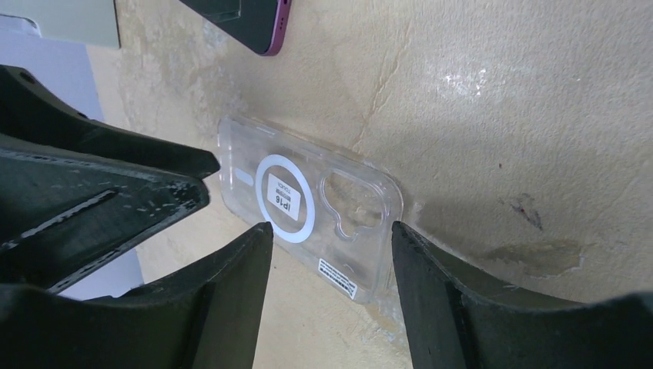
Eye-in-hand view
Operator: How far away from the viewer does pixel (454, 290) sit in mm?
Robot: Pixel (454, 290) appears at a camera distance of 80 mm.
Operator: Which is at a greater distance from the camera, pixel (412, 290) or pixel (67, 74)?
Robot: In this photo, of pixel (412, 290) and pixel (67, 74), the more distant one is pixel (67, 74).
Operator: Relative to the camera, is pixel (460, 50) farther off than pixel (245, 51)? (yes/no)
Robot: no
